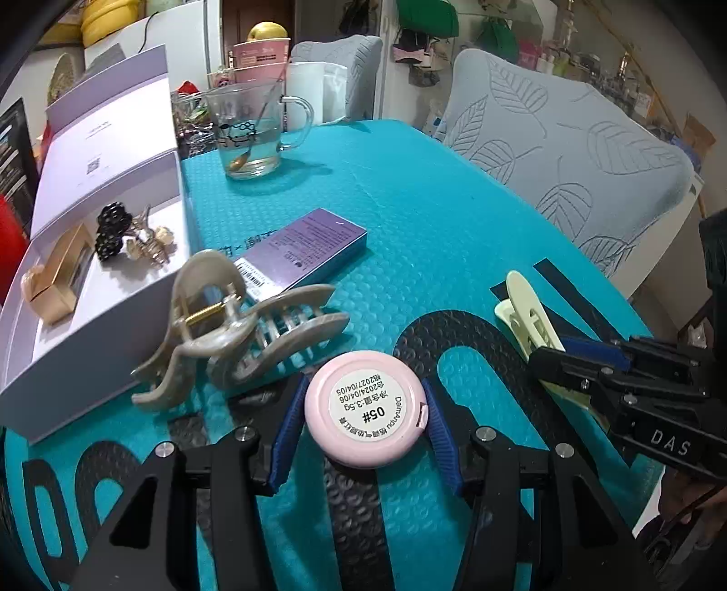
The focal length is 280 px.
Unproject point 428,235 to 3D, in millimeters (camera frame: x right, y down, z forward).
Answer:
(54, -59, 218)

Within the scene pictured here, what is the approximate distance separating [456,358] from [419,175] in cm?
22.0

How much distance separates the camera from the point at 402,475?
11.1 cm

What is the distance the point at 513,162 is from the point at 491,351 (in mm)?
334

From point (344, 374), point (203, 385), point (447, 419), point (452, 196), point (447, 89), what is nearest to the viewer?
point (447, 419)

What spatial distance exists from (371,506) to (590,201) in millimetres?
380

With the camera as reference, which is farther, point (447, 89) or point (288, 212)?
point (447, 89)

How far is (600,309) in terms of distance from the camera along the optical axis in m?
0.177

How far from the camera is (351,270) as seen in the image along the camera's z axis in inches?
7.39

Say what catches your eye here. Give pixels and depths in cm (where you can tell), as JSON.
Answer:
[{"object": "open white box", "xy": [87, 291]}, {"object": "glass mug", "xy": [255, 132]}, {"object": "teal mat", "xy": [432, 218], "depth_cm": 23.2}, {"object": "purple flat box", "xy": [302, 250], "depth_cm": 17.5}, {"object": "round pink compact", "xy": [366, 407], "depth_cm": 10.0}]

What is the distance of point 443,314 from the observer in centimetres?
17.0

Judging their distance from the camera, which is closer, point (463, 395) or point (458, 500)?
point (458, 500)

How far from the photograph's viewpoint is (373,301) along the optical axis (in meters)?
0.172

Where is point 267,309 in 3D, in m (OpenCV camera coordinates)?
(-0.048, 0.001, 0.137)

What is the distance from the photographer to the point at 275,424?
3.26 inches

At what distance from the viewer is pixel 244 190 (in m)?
0.256

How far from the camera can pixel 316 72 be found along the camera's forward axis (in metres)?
0.304

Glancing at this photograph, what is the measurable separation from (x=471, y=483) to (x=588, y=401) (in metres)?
0.097
